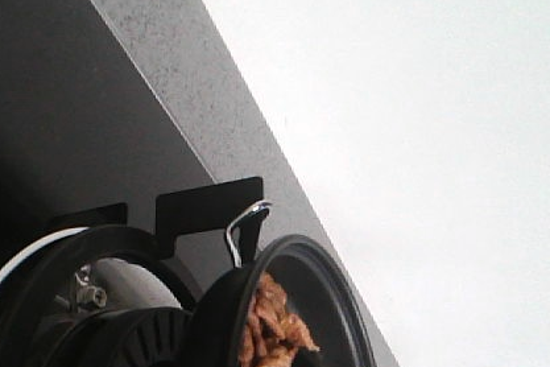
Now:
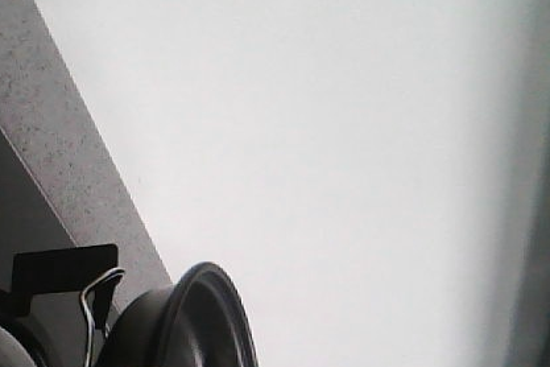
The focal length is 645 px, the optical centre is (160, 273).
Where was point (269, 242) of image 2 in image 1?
[436, 179]
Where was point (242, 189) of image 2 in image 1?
[402, 120]
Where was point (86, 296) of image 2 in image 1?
[231, 233]
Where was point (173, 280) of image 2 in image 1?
[326, 229]
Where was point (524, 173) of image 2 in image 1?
out of view
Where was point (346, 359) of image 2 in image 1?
[532, 310]
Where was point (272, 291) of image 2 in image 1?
[440, 235]
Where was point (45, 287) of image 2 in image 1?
[188, 227]
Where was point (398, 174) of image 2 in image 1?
out of view
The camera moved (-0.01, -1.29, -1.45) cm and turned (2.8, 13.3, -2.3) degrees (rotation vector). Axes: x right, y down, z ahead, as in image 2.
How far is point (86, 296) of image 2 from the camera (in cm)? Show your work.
In image 1: (231, 233)
Lens distortion: small
Corrected for the turn = (231, 233) rotated by (-2.8, -13.3, 2.3) degrees = (82, 265)
Parallax in y = 265 - 296 = -31 px
Pixels from centre = 265 - 273 = -8 px
Depth = (focal length * move down - pixels from centre * move ahead) / parallax = (645 * (-1.29) - (-8) * (-1.45)) / (-31) = (-832.05 - 11.6) / (-31) = -843.65 / (-31) = 27.2 cm
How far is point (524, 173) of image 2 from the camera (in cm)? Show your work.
In image 1: out of view, so can't triangulate
Depth by eye: about 42.5 cm
